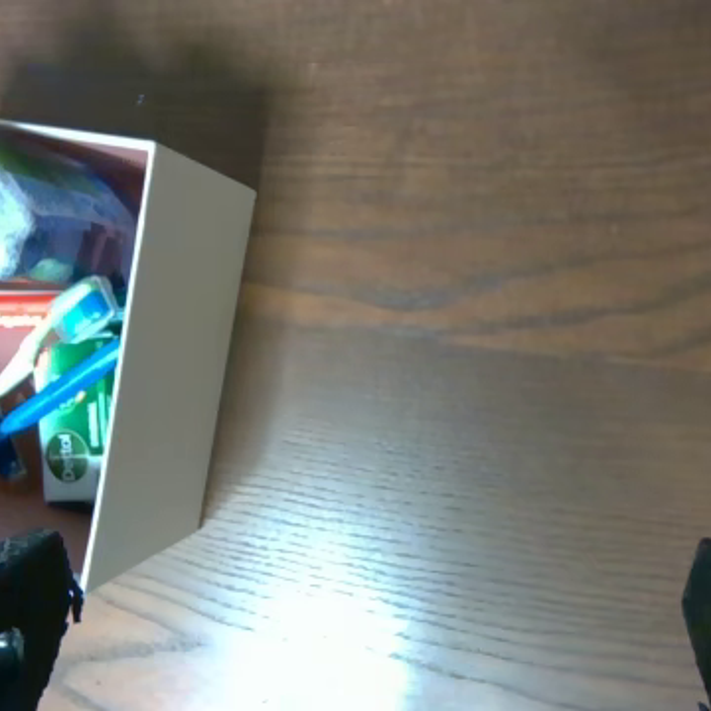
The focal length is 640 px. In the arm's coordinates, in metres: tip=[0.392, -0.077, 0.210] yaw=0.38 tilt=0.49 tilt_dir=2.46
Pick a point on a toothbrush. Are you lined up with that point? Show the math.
Toothbrush: pixel (83, 313)
Going straight down, the gripper lands at: (487, 423)
Offset right in the picture ~ -0.189 m
Offset up in the picture ~ 0.052 m
Picture right, in the arm's axes = (cos(yaw), sin(yaw)) = (cos(0.38), sin(0.38)) = (0.929, 0.371)
Picture up, in the arm's axes = (-sin(yaw), cos(yaw)) = (-0.371, 0.929)
Move = offset right * picture right + offset up * picture up = -0.189 * (0.929, 0.371) + 0.052 * (-0.371, 0.929) = (-0.195, -0.022) m
New position = tip + move = (0.392, -0.077) + (-0.195, -0.022) = (0.197, -0.099) m
Distance to move = sqrt((-0.195)**2 + (-0.022)**2) = 0.196 m
Lined up (within 0.02 m)? 0.196 >= 0.02, so no
